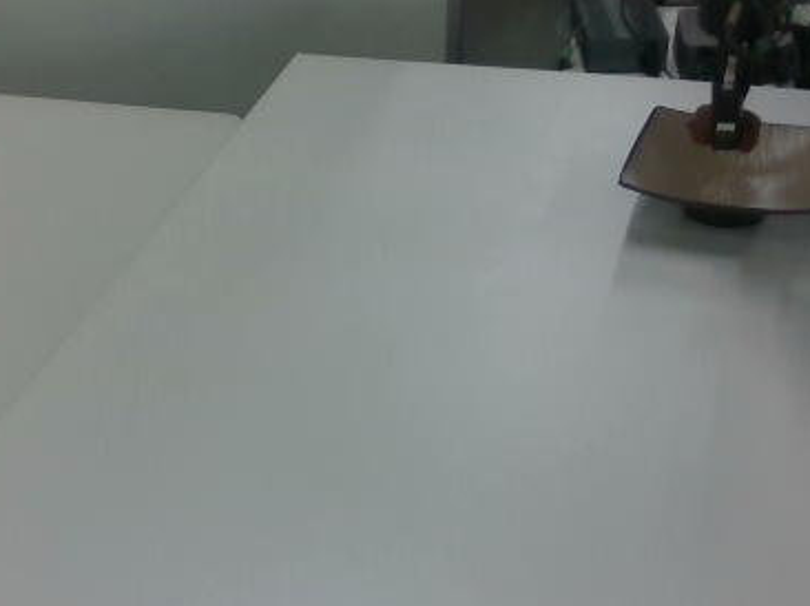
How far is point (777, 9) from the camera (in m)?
1.26
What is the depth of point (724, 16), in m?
1.26
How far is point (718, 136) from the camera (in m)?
1.35
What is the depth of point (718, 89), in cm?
127.7
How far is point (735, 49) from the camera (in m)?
1.27
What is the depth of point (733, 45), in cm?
127.0
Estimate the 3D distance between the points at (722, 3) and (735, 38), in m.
0.04
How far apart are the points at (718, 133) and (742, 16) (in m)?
0.14
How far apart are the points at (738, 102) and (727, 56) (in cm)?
4.5
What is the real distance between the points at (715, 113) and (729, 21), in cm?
9.2
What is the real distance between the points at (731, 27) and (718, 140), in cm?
13.0
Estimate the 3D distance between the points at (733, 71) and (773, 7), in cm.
6.5
